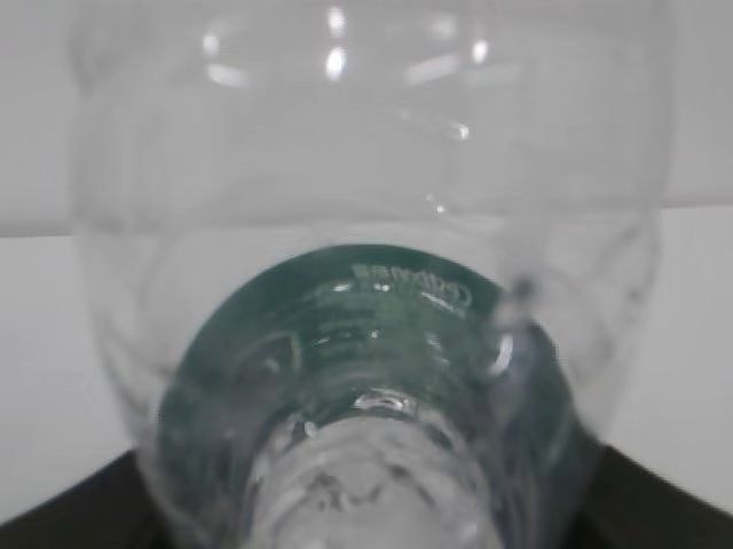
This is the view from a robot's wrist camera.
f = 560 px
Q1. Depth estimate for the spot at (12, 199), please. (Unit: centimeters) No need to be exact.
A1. 55

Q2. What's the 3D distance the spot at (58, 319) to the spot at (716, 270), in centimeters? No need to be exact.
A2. 46

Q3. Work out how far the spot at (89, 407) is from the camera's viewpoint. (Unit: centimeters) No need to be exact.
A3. 34

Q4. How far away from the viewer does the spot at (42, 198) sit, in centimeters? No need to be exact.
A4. 55

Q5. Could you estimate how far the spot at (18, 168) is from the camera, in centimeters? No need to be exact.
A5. 53

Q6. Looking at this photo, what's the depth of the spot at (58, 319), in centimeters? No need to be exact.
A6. 42

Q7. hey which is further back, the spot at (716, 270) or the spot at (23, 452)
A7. spot at (716, 270)

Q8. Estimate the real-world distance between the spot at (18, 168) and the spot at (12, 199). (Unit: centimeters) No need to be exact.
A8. 4

